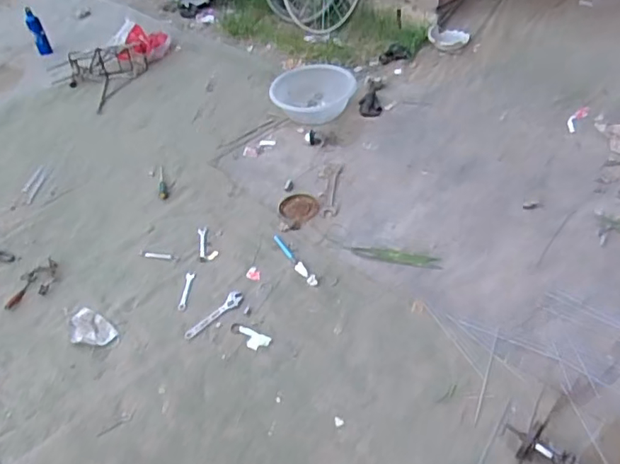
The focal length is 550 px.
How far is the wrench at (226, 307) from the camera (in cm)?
150.6
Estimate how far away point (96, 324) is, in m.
1.494
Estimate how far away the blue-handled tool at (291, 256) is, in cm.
163.2
